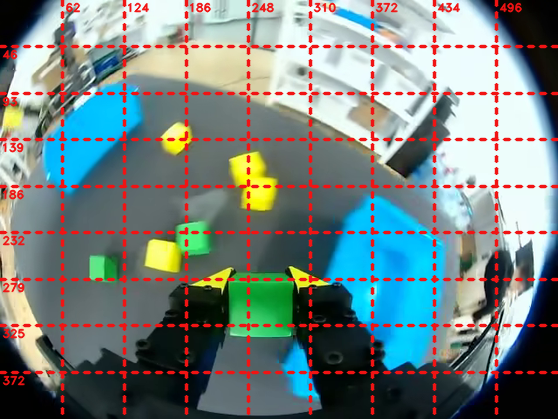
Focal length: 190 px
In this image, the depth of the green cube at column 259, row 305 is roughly 0.083 metres.
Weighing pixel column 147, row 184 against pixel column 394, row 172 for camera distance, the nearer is pixel column 147, row 184.
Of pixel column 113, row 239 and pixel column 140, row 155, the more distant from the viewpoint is pixel column 140, row 155.
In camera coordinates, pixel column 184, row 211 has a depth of 0.224 metres.
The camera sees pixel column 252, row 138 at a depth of 0.296 metres.
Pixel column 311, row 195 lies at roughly 0.263 metres from the camera.
